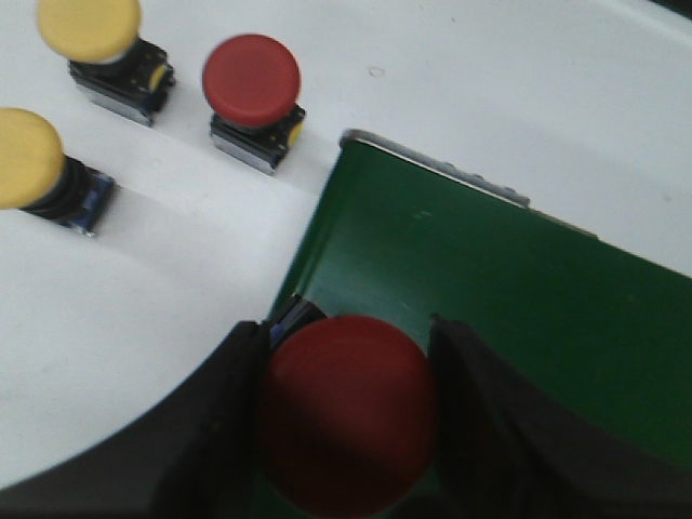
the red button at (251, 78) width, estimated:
3.7 cm.
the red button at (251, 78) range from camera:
20.6 cm.
